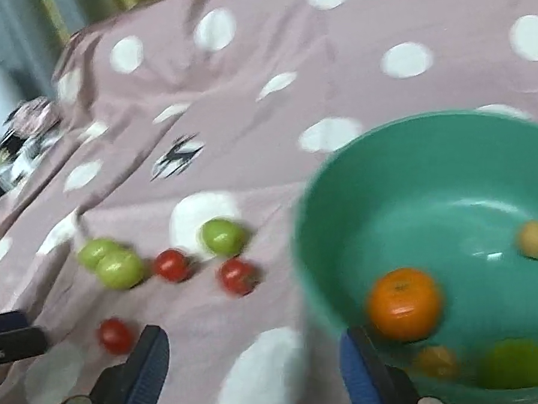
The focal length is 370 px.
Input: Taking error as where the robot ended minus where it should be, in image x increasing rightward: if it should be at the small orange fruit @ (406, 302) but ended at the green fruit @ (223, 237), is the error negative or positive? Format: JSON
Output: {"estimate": "negative"}
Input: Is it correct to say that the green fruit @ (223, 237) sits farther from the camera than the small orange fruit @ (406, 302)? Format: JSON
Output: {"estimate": "yes"}
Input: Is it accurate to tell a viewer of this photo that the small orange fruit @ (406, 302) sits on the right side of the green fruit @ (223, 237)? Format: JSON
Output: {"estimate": "yes"}
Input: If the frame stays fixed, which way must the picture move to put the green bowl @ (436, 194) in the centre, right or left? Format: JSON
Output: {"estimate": "left"}
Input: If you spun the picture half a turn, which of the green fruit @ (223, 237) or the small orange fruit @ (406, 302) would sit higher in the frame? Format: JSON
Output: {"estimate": "the small orange fruit"}
